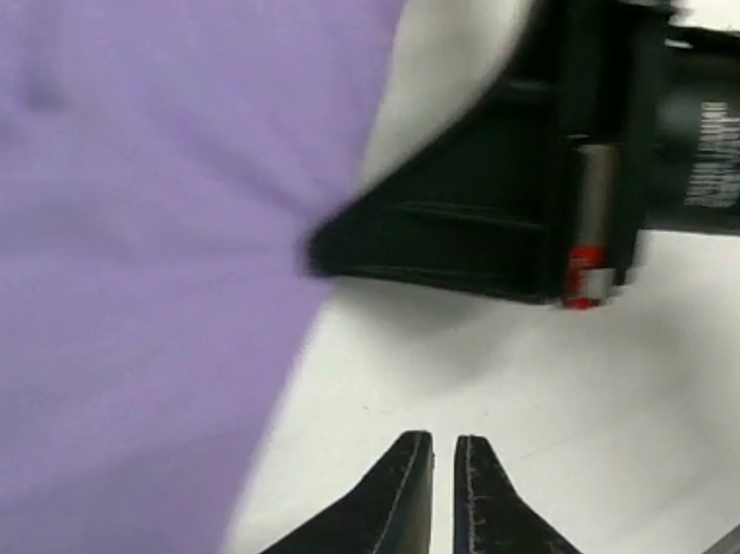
Relative to my fingers, the lavender cloth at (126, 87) is on my left.
The lavender cloth lies ahead of the gripper tips, along the gripper axis, by 12 cm.
